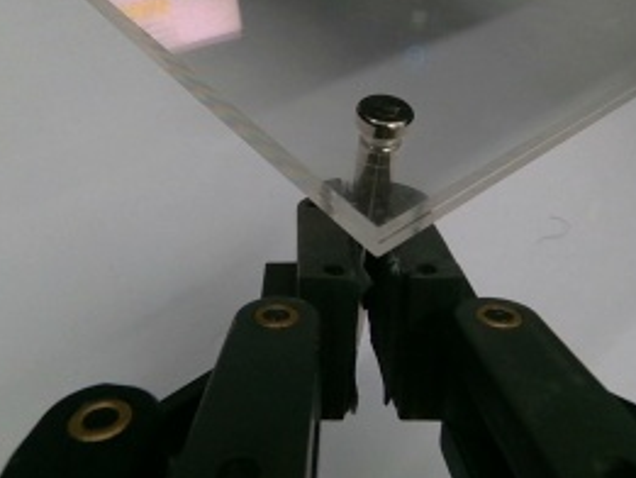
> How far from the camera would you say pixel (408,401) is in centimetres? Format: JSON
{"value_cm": 7.9}
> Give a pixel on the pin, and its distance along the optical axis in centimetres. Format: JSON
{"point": [386, 128], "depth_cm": 9.2}
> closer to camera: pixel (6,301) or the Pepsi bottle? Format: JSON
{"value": null}
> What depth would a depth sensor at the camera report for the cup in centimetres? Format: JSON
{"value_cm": null}
